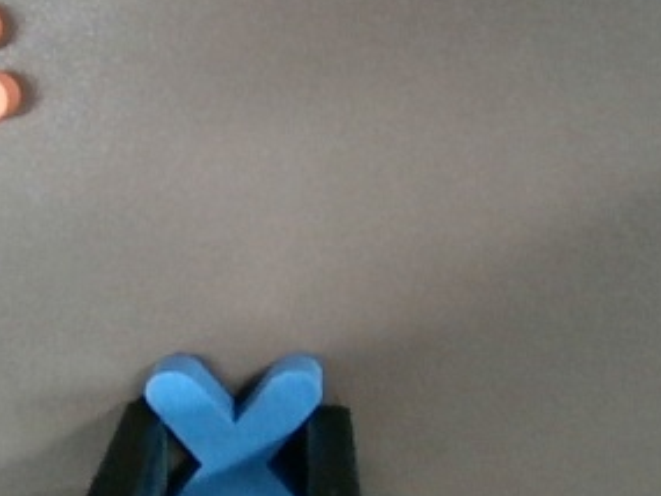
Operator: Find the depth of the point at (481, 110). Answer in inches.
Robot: 5.9 in
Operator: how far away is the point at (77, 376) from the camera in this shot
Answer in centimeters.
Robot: 15.9 cm
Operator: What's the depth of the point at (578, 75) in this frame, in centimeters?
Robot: 14.8 cm
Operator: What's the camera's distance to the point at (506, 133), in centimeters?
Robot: 15.0 cm
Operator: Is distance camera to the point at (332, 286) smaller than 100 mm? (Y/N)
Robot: N
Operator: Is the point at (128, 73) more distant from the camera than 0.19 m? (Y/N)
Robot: N
